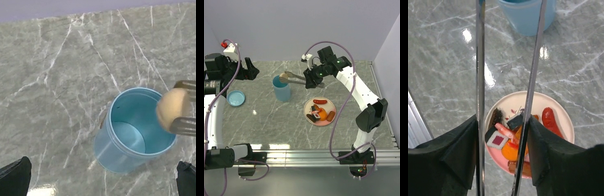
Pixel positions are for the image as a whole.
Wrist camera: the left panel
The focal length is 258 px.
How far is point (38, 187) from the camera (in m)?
0.461
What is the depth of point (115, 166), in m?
0.455
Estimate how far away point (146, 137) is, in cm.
50.7
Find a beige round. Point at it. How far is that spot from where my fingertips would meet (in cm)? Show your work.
Where the fingertips would meet: at (102, 165), depth ≈ 14.9 cm
Beige round: at (171, 107), depth ≈ 30.0 cm
Ahead = object depth - fingertip depth = 30.0 - 14.9 = 15.1 cm
Right of the fingertips ≈ 7.4 cm
Down from the fingertips ≈ -5.0 cm
Straight-line distance = √(ahead² + right² + down²) = √(15.1² + 7.4² + (-5.0)²) = 17.5 cm
